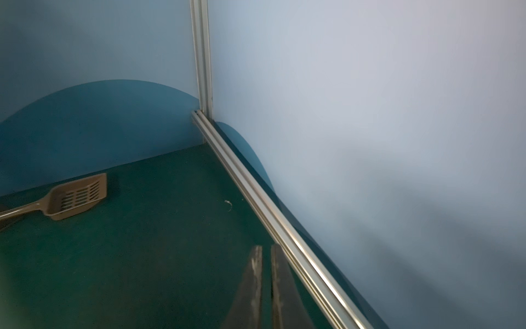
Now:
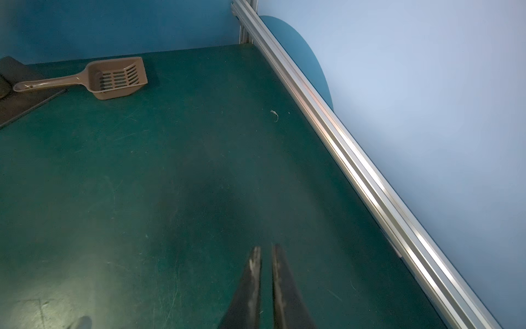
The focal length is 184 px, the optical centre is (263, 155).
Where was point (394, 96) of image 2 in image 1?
[307, 181]
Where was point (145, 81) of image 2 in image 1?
[104, 195]
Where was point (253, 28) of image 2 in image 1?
[206, 135]
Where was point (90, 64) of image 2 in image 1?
[54, 188]
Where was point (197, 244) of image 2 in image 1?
out of view
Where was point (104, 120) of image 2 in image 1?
[54, 241]
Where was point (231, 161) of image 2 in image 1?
[179, 262]
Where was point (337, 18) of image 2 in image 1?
[259, 126]
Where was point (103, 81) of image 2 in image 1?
[64, 201]
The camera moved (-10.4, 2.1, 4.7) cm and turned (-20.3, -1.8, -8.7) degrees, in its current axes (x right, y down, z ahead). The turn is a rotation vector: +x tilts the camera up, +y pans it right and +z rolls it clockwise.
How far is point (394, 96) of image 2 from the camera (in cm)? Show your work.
Same point in image 1: (307, 181)
Lens distortion: small
With the camera's turn undone = (307, 181) rotated by (20.3, 1.8, 8.7) degrees = (314, 122)
Shift in x = 314 - 394 = -80 px
Pixels from centre = 314 - 263 = 51 px
Depth = (focal length * move right - pixels from centre * move ahead) / shift = (184 * (-10.4) - 51 * 4.7) / (-80) = (-1913.6 - 239.7) / (-80) = -2153.3 / (-80) = 26.9 cm
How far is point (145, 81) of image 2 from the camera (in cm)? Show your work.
Same point in image 1: (104, 195)
Lens distortion: small, but non-square pixels can throw off triangulation
Estimated depth ~ 38.1 cm
